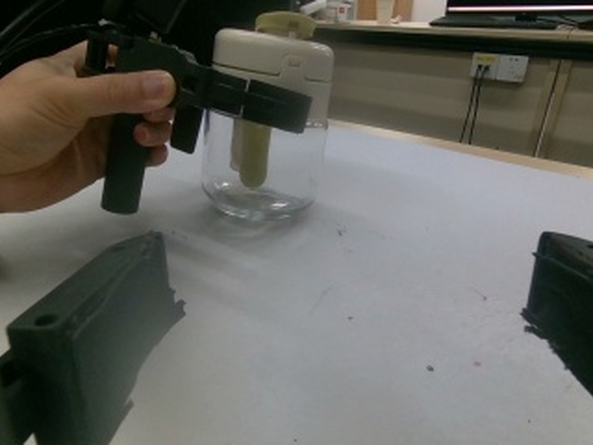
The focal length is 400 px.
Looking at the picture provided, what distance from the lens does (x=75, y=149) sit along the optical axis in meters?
0.24

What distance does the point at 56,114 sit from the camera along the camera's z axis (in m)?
0.20

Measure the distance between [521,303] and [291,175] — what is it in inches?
6.19

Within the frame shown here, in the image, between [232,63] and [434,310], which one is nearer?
[434,310]

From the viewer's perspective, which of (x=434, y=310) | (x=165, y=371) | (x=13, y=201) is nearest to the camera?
(x=165, y=371)

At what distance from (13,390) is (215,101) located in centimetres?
17.7

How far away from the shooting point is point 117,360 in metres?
0.07

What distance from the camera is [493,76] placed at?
4.340ft

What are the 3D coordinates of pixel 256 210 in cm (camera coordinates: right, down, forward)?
(-2.7, -0.8, 28.3)

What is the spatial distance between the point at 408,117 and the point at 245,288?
4.739 feet

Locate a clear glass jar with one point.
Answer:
(262, 180)

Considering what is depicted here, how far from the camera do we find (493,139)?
1.41 m

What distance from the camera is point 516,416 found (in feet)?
0.50

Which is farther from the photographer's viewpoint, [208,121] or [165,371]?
[208,121]

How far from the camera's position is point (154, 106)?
20.5cm

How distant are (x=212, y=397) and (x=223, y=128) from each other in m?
0.16

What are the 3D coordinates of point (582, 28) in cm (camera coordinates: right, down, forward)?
(90.7, -61.4, 122.9)

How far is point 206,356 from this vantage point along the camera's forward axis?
0.604ft
